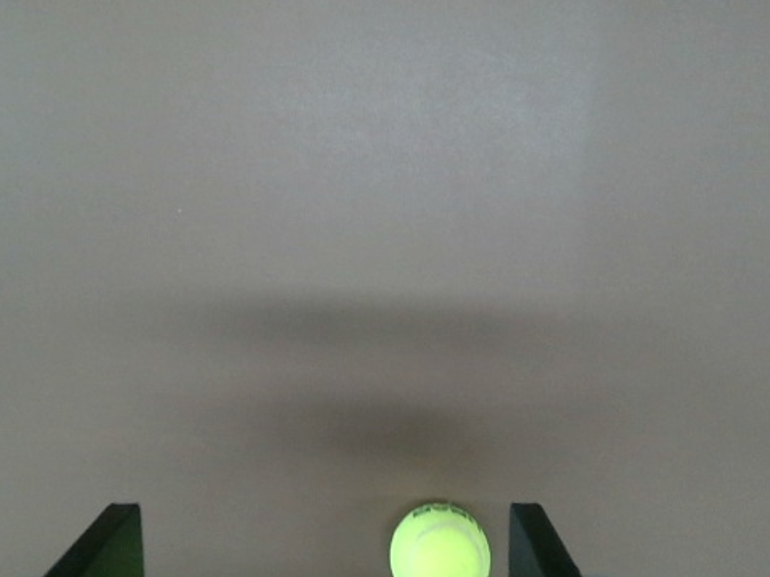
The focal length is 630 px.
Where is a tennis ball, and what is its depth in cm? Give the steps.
Location: (441, 556)
Opposite edges: (389, 558), (491, 558)
Apparent span = 491 - 389 = 102 px
Real span ≈ 6.5 cm
Distance from the camera = focal length × real span / apparent span = 630 × 6.5 / 102 = 40.1 cm
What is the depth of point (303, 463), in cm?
44.2
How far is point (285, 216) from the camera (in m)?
0.42
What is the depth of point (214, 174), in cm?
41.6
